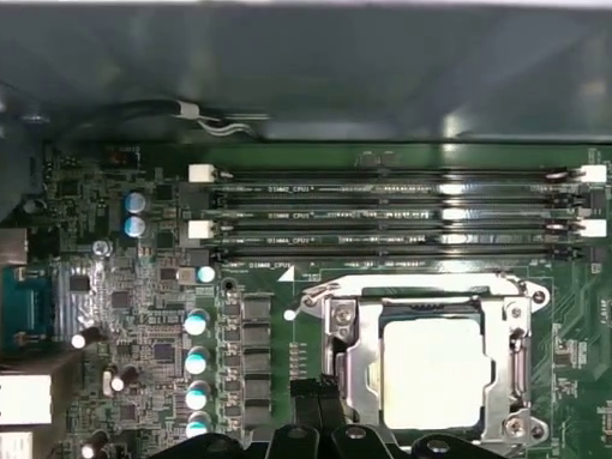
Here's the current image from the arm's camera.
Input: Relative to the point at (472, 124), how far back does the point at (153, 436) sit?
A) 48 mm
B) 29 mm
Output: B
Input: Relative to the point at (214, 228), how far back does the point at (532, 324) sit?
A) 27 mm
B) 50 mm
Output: A
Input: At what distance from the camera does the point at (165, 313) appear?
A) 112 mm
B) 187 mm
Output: B
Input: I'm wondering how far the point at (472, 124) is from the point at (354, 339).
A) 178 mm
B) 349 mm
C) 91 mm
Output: C
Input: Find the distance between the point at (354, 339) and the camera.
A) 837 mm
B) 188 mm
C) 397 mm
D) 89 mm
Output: B
